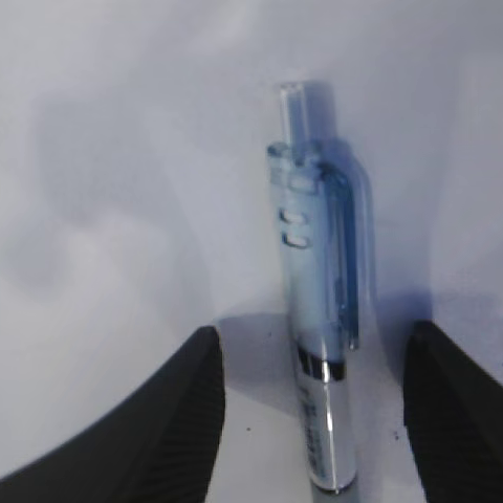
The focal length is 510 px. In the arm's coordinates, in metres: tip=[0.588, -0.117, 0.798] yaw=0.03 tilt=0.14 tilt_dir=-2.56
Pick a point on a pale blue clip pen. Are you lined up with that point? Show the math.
Pale blue clip pen: pixel (319, 315)
Going straight down, the gripper lands at: (310, 339)
Offset right in the picture ~ 0.002 m
Offset up in the picture ~ 0.014 m
Picture right, in the arm's axes = (cos(yaw), sin(yaw)) = (cos(0.03), sin(0.03)) = (1.000, 0.030)
Picture up, in the arm's axes = (-sin(yaw), cos(yaw)) = (-0.030, 1.000)
Move = offset right * picture right + offset up * picture up = 0.002 * (1.000, 0.030) + 0.014 * (-0.030, 1.000) = (0.002, 0.014) m
Target = tip + move = (0.588, -0.117) + (0.002, 0.014) = (0.590, -0.103) m
Distance to move = sqrt(0.002**2 + 0.014**2) = 0.014 m
Lined up (within 0.02 m)? 0.014 < 0.02, so yes
